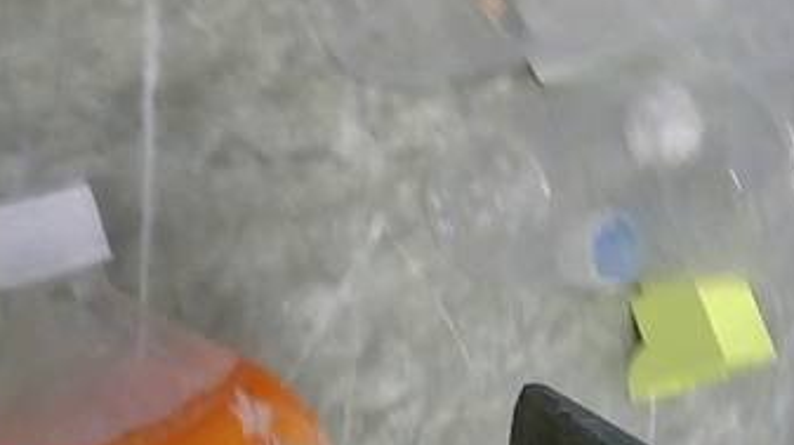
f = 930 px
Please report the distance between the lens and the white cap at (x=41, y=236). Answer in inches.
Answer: 9.9 in
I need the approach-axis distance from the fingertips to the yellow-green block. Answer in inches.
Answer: 5.0 in
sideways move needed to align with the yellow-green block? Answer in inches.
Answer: right by 6.4 in
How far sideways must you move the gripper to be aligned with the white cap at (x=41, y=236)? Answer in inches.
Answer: left by 2.3 in
